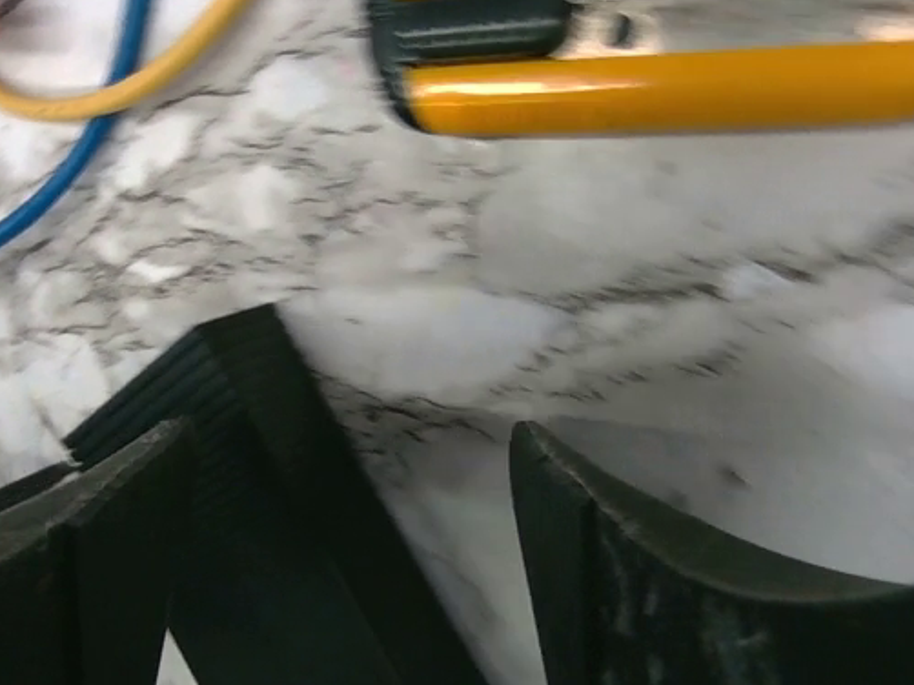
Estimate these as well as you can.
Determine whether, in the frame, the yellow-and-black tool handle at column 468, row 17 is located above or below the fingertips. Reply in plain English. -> The yellow-and-black tool handle at column 468, row 17 appears above the fingertips in the frame.
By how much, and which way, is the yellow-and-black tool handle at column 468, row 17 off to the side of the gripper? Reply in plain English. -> The lateral move that lines the hand up with the yellow-and-black tool handle at column 468, row 17 is 2.2 centimetres right.
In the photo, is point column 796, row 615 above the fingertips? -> No.
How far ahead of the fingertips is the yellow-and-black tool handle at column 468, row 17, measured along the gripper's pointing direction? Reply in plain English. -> The forward distance from the fingertips along the gripper's axis to the yellow-and-black tool handle at column 468, row 17 is 4.1 centimetres.
